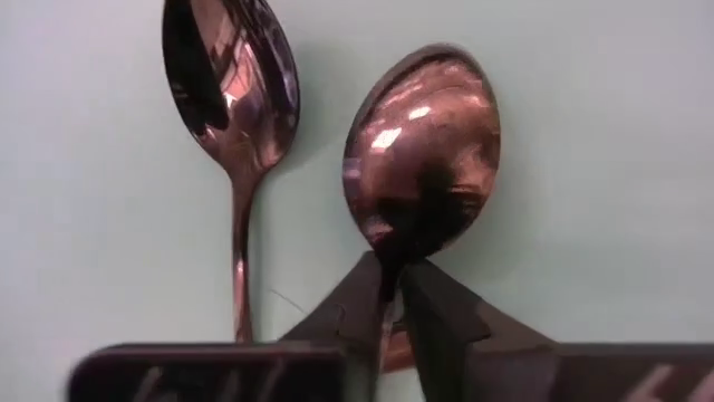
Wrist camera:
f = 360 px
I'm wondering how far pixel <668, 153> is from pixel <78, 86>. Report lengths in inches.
The segment joining pixel <78, 86> and pixel <668, 153> has a length of 6.1in.

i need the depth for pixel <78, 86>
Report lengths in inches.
The distance from the camera to pixel <78, 86> is 4.1in.

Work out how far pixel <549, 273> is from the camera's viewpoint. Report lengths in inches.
Looking through the camera, pixel <549, 273> is about 3.6in away.

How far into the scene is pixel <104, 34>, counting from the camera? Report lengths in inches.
Looking through the camera, pixel <104, 34> is about 3.9in away.

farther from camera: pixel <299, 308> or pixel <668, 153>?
Of pixel <299, 308> and pixel <668, 153>, the one sitting further away is pixel <299, 308>.

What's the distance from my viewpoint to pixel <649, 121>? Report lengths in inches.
From where the picture was taken, pixel <649, 121> is about 3.1in away.

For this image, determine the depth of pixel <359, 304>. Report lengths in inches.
As far as I can tell, pixel <359, 304> is 2.8in from the camera.

